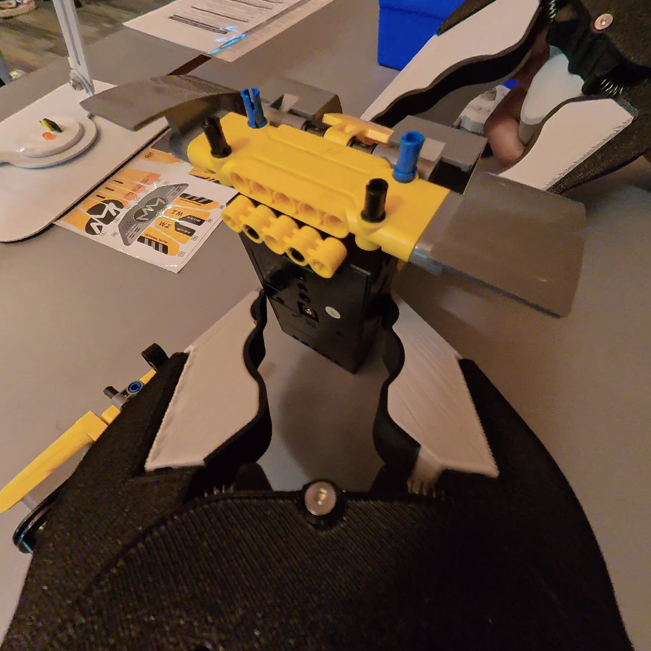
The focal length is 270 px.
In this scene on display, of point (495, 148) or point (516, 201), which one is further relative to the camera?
point (495, 148)

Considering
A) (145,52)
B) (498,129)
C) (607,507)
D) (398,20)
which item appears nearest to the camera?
(607,507)

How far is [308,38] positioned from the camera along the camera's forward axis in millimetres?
381

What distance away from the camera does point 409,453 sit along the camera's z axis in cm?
6.7

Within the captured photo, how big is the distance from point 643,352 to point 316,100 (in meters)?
0.24

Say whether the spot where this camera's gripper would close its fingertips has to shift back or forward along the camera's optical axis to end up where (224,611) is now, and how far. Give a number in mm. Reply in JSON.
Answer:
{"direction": "back", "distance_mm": 113}

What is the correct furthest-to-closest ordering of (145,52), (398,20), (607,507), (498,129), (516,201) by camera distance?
(145,52), (398,20), (498,129), (607,507), (516,201)

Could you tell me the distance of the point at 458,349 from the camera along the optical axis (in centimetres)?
17.8

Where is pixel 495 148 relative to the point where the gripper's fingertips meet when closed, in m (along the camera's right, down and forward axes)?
(0.114, -0.104, 0.030)

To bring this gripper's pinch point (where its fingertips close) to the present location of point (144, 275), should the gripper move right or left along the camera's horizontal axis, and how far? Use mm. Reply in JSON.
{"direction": "left", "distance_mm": 137}

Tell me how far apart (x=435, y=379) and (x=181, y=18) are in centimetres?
64.0

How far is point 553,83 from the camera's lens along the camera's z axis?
0.452 ft

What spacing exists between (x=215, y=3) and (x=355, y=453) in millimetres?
684

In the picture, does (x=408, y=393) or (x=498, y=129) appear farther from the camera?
(x=498, y=129)

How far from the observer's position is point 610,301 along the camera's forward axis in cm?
19.2

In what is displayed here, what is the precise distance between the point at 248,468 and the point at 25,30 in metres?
3.92

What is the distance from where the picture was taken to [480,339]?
18.1cm

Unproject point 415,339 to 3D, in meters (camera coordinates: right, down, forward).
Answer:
(0.033, 0.005, 0.101)

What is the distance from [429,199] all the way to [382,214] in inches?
0.51

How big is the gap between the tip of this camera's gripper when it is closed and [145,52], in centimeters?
47.9

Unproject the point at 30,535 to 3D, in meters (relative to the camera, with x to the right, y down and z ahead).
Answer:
(-0.124, 0.088, 0.115)

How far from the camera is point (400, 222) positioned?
6.3 cm

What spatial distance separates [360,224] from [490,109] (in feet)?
0.92

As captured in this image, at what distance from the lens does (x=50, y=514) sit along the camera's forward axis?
0.387 ft

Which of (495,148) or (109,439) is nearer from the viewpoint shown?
(109,439)

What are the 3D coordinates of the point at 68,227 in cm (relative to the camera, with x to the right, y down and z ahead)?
(-21.6, -8.3, 22.9)

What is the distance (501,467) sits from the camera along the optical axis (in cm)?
6.1
